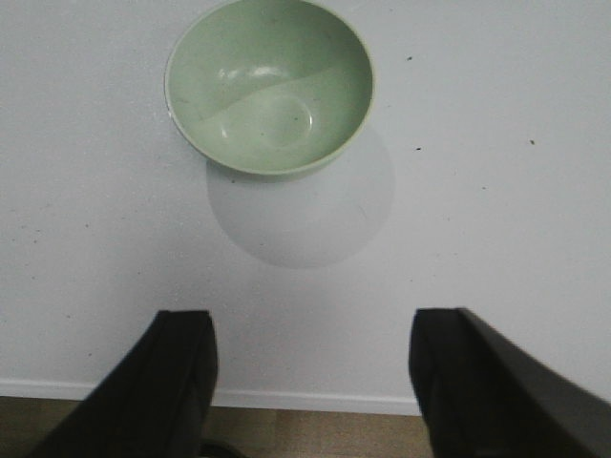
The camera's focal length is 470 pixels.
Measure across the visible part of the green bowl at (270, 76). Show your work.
Real size ≈ 13.4 cm
Opposite edges: (165, 87), (372, 87)
Size in the image = 372 − 165 = 207 px
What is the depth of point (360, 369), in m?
0.303
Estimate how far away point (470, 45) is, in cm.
38.9
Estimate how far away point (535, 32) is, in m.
0.396
